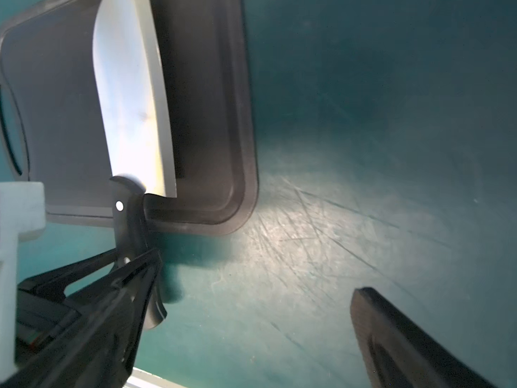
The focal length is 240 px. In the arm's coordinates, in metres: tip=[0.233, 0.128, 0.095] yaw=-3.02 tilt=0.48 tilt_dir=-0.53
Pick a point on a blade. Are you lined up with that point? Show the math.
Blade: pixel (126, 58)
Where the gripper would land: (282, 230)
Error right in the picture: about -0.115 m
Error up in the picture: about 0.117 m
Picture right, in the arm's axes = (cos(yaw), sin(yaw)) = (cos(-3.02), sin(-3.02)) = (-0.993, -0.121)
Picture up, in the arm's axes = (-sin(yaw), cos(yaw)) = (0.121, -0.993)
Move = error right * picture right + error up * picture up = -0.115 * (-0.993, -0.121) + 0.117 * (0.121, -0.993) = (0.128, -0.102) m
Goal = tip + move = (0.233, 0.128) + (0.128, -0.102) = (0.361, 0.026) m
Length of the move = sqrt(0.128^2 + (-0.102)^2) = 0.164 m
Lined up (within 0.02 m)? 0.164 >= 0.02, so no
